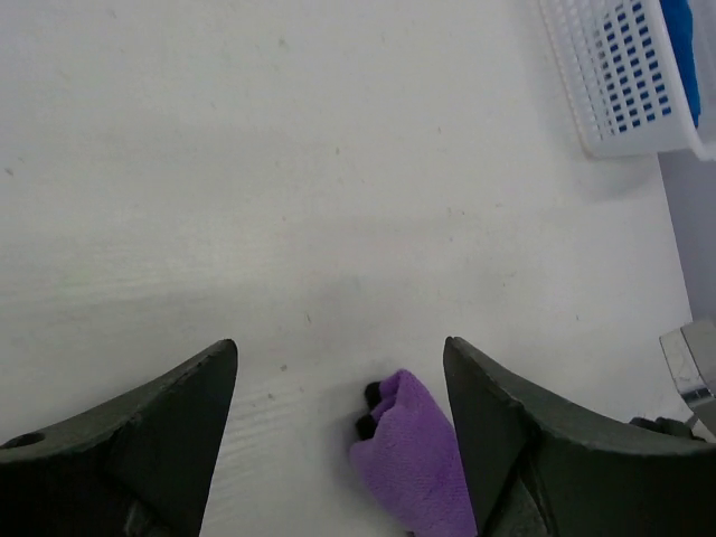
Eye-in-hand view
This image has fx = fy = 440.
Prompt: Measure the sideways offset of the small soft purple towel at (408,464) from the jaws.
Response: 29 mm right, approximately.

Prompt: Depth to the small soft purple towel, please.
Response: About 211 mm from the camera.

